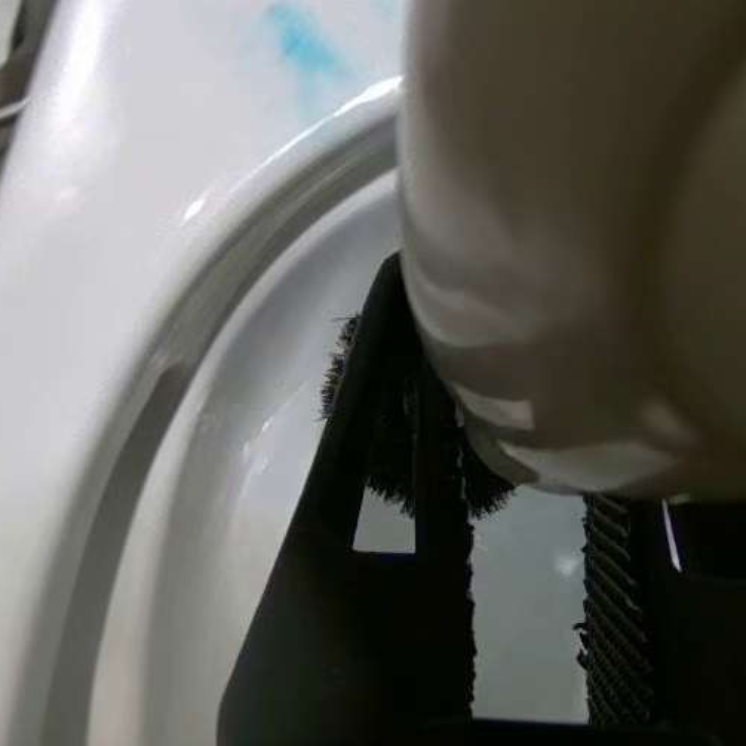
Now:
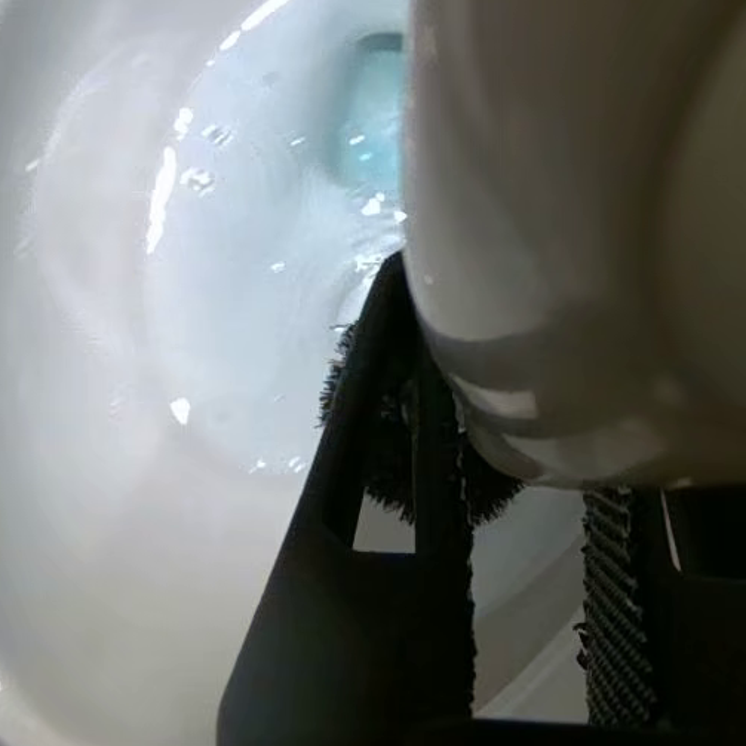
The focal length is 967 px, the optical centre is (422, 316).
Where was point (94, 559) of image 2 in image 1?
out of view
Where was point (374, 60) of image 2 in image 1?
hidden
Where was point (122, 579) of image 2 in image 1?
out of view
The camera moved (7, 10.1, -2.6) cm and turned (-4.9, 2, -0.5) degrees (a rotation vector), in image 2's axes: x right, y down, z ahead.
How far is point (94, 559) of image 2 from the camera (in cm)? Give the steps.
Match in image 1: out of view, so can't triangulate
Estimated depth ≈ 39.7 cm
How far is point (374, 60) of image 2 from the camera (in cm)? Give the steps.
Match in image 1: hidden, so can't triangulate
Estimated depth ≈ 45.7 cm
